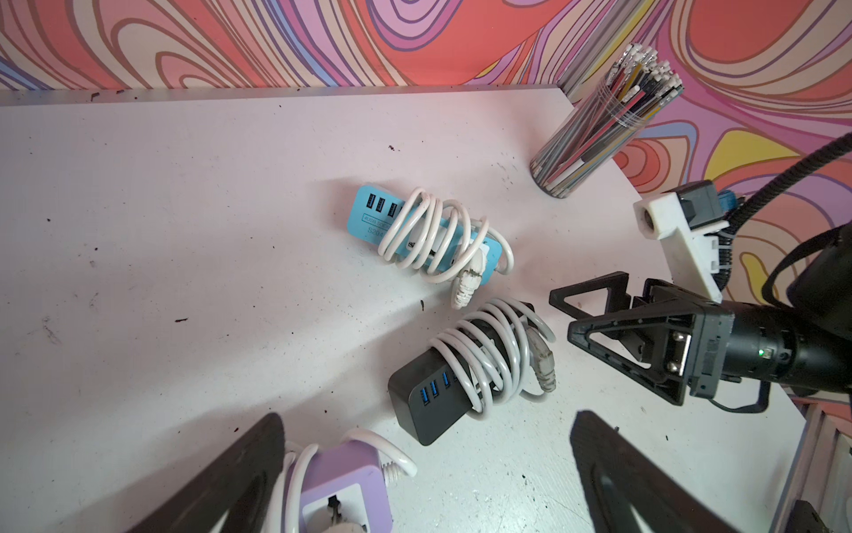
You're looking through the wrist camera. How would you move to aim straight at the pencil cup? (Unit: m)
0.229 m right and 0.062 m up.
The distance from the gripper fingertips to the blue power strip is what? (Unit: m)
About 0.222 m straight-line.
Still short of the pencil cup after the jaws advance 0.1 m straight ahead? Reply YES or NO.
YES
